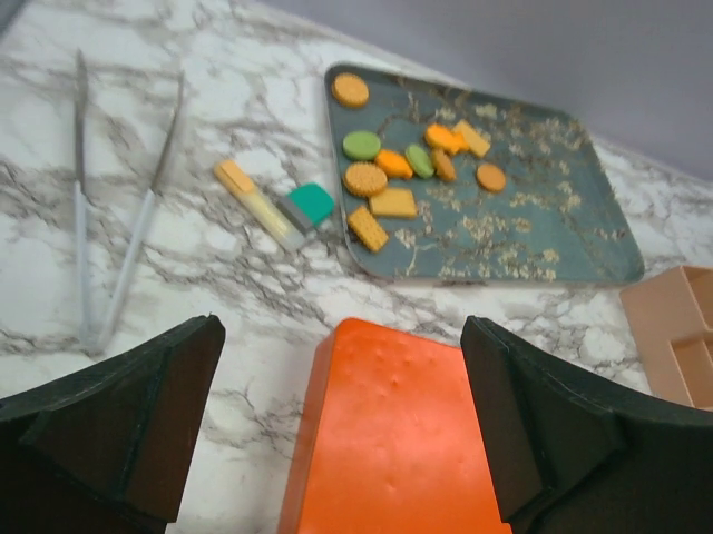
With respect to the TCP, which is closer, the cookies at pixel (364, 179) or the closed orange box at pixel (401, 445)? Reply in plain English.
Answer: The closed orange box is nearest.
